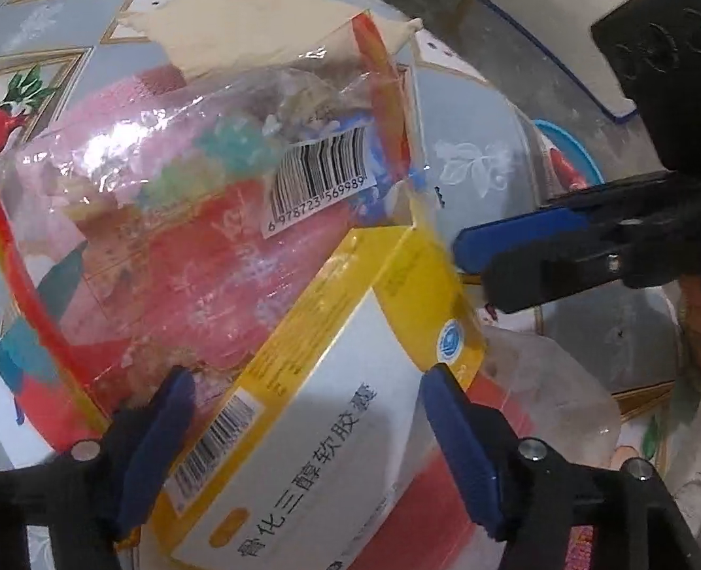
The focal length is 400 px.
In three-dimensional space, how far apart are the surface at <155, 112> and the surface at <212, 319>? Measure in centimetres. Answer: Roughly 5.9 centimetres in a straight line.
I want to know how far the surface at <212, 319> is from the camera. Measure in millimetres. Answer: The depth is 109 millimetres.
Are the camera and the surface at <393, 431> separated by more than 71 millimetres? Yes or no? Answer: Yes.
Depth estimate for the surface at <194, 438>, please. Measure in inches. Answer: Estimated at 3.8 inches.
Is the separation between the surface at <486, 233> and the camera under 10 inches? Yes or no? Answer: Yes.
